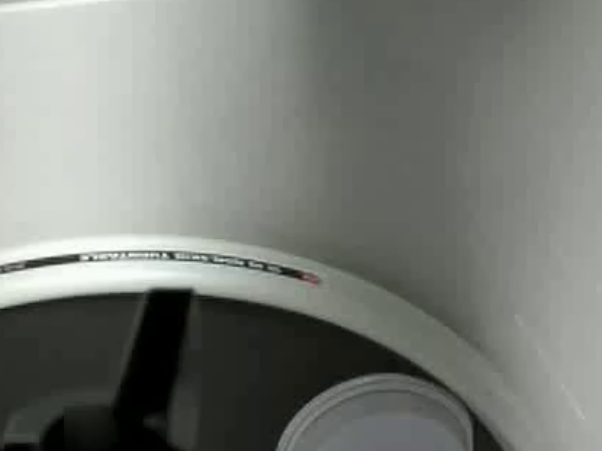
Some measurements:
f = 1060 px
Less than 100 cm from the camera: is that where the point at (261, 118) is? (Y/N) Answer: Y
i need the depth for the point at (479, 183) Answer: 0.452 m
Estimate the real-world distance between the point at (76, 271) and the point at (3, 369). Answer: 0.051 m
